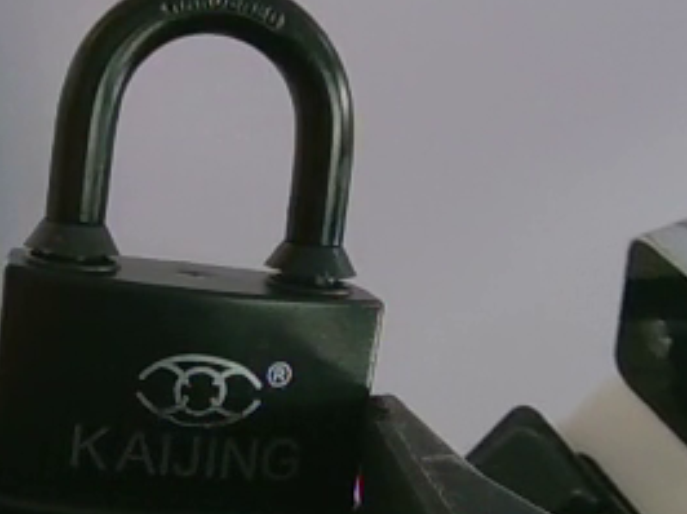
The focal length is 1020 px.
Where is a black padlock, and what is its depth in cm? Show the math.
Position in the image: (166, 479)
Opposite edges: (6, 280), (378, 326)
Apparent size = √((378 - 6)² + (326 - 280)²) = 375 px
Real size ≈ 5.0 cm
Distance = focal length × real size / apparent size = 1020 × 5.0 / 375 = 13.6 cm
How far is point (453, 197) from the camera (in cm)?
59.7
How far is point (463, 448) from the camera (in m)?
0.638
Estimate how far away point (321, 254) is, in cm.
14.1
